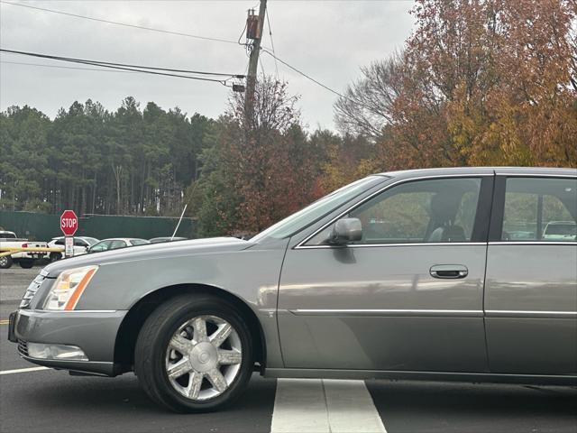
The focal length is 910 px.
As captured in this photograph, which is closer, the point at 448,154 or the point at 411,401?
the point at 411,401

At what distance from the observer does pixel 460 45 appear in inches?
1075

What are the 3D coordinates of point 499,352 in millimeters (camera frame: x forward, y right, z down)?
(5496, 1279, 821)

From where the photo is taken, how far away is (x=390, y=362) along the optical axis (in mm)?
5527

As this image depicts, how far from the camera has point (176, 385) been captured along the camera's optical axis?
5.52 meters

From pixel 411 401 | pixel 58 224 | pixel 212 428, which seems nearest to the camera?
pixel 212 428

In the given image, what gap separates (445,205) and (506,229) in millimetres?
409

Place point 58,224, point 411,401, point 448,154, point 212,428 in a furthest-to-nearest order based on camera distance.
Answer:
point 58,224, point 448,154, point 411,401, point 212,428

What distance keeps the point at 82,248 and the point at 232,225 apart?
1112 centimetres

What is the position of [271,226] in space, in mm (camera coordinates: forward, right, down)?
(6176, -113, 70)

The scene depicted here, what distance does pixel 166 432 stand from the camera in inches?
201

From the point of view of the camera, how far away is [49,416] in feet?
18.4

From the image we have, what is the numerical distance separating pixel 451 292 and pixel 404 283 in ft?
0.94

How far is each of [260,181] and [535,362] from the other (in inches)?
999

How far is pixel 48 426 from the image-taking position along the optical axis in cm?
530

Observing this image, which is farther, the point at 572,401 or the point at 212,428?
the point at 572,401

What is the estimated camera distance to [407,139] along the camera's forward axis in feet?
92.1

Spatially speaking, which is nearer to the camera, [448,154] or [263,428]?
[263,428]

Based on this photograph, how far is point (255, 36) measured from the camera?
30.2 m

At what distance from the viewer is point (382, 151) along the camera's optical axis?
34.8 m

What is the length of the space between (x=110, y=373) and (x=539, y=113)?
48.6 ft

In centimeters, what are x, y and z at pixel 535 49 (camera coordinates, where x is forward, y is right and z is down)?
(1886, 514, -347)

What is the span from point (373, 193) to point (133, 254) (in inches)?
61.9
